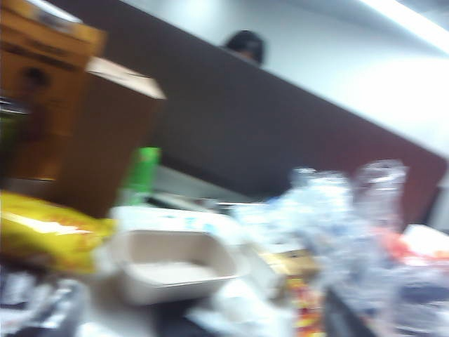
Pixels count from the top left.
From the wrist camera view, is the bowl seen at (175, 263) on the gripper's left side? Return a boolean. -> True
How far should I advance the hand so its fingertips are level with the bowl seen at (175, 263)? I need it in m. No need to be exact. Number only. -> 0.30
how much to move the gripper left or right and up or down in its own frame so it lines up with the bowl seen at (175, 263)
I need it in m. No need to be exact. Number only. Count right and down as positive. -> (-0.08, 0.30)
